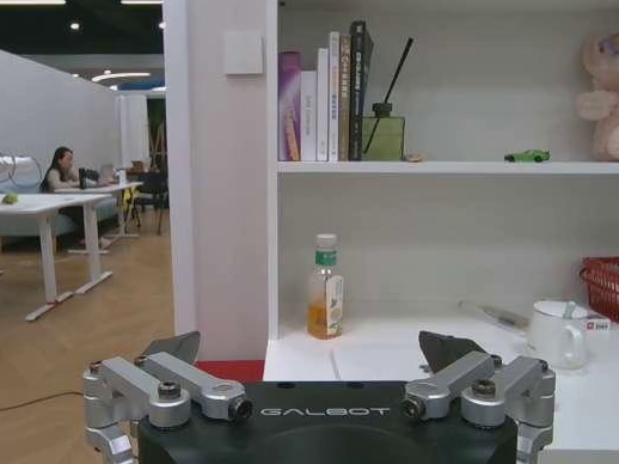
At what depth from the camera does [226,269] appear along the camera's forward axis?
114.4 centimetres

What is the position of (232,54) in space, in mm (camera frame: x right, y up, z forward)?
(-174, 401, 1052)

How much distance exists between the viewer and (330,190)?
1.110 metres

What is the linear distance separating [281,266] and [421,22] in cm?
63.7

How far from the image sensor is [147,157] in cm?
536.9

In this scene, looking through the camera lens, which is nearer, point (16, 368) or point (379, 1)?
point (379, 1)

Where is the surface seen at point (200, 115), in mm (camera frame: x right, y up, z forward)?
(-253, 270, 1077)

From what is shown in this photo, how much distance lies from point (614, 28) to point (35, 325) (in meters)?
3.204

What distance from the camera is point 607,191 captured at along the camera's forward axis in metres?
1.138

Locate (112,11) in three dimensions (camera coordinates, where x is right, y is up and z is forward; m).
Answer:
(-2.346, 2.635, 5.469)

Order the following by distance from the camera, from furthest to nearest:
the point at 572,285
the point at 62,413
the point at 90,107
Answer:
the point at 90,107 > the point at 62,413 > the point at 572,285

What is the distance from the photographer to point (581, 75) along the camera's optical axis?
1.087 metres

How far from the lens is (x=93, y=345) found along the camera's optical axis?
2635 mm

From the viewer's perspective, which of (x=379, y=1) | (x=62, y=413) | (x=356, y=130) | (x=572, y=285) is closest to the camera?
(x=356, y=130)

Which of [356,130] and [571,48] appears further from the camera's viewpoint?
[571,48]

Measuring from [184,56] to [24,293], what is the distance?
10.536 feet

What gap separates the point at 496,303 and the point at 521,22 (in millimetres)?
651

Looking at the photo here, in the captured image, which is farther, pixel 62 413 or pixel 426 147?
pixel 62 413

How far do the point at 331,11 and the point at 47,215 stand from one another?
2.754 metres

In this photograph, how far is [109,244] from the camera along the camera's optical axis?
514.9cm

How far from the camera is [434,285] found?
3.813 ft

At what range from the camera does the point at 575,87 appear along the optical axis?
3.580 ft

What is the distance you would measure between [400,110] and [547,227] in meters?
0.454
